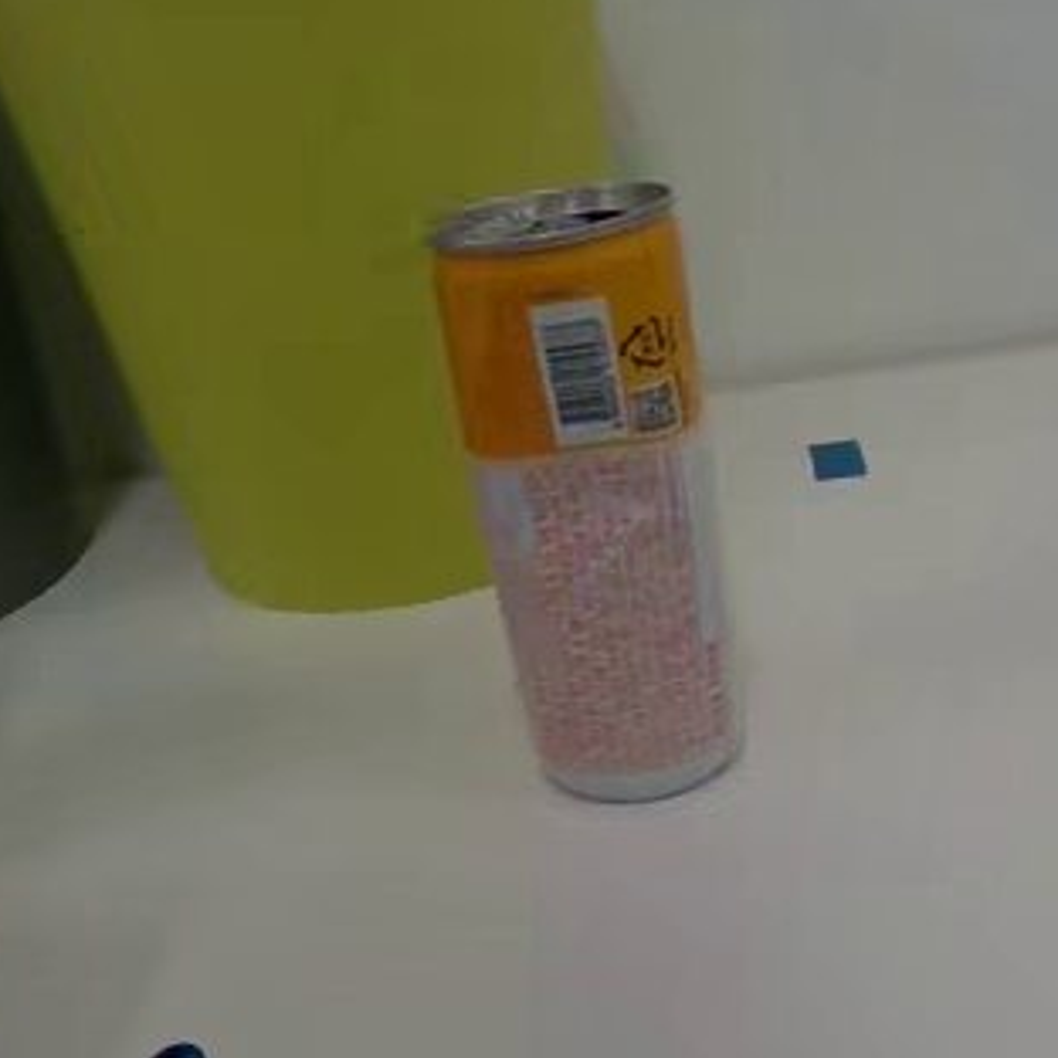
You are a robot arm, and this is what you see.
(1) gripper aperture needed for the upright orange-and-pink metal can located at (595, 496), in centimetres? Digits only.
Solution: 5.1
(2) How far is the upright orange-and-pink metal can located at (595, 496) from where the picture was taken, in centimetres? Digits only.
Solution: 28.0
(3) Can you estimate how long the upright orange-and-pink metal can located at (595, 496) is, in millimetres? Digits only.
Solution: 139
